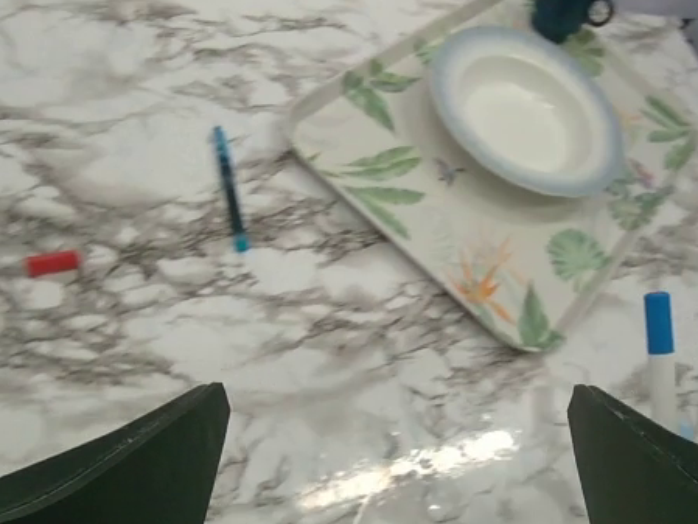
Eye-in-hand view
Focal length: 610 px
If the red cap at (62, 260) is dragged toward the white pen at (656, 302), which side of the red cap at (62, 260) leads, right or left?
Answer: Right.
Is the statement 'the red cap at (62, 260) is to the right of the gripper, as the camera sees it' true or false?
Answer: False.
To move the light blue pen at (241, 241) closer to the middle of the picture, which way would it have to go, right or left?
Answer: Right.
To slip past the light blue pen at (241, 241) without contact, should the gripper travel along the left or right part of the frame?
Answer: Right.
